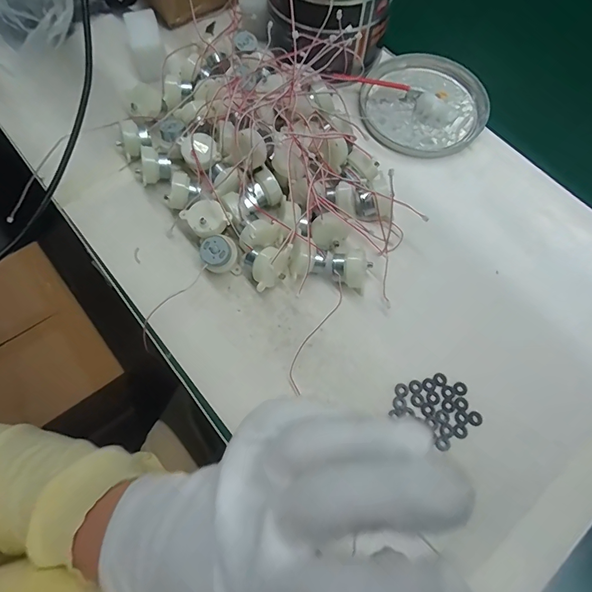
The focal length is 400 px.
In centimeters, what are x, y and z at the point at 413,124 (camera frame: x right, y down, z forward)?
(12.2, -17.9, 41.4)

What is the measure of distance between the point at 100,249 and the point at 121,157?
0.10 m

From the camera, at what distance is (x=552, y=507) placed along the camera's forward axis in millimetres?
279

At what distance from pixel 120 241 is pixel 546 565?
16.08 inches

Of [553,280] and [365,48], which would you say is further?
[365,48]

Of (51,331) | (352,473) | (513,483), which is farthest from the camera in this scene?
(51,331)

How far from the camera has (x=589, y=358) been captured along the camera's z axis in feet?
1.06

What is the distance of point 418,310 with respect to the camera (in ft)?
1.11

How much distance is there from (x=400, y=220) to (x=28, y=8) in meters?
0.41

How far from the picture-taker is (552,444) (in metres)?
0.29

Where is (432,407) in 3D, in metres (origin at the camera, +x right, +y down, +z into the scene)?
(0.105, 0.086, 0.306)

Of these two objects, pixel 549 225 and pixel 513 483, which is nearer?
pixel 513 483

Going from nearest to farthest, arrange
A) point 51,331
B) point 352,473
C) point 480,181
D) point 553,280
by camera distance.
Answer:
point 352,473
point 553,280
point 480,181
point 51,331

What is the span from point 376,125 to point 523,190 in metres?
0.16

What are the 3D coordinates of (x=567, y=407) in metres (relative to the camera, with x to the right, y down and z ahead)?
(0.209, 0.086, 0.306)

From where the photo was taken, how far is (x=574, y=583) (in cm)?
26.7

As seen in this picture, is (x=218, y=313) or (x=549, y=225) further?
(x=549, y=225)

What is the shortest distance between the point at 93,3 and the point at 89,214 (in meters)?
0.28

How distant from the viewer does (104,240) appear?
1.165 feet

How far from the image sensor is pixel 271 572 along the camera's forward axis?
0.450 ft

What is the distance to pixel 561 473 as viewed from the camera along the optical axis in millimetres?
288

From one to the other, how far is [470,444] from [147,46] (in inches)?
18.51

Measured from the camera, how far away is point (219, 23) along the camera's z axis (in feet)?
1.54
